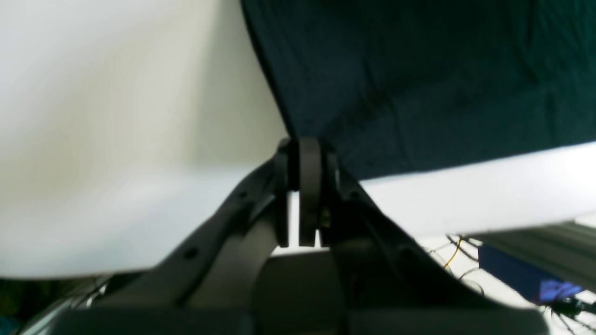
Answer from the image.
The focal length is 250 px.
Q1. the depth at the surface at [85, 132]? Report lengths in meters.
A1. about 0.166 m

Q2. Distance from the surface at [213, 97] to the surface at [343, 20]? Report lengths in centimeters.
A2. about 10.0 cm

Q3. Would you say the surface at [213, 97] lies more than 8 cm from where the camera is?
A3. yes

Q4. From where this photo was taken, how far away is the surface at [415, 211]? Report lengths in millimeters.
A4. about 179 mm

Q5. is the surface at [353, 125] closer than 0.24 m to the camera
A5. yes

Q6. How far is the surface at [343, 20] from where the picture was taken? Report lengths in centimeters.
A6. about 16.5 cm

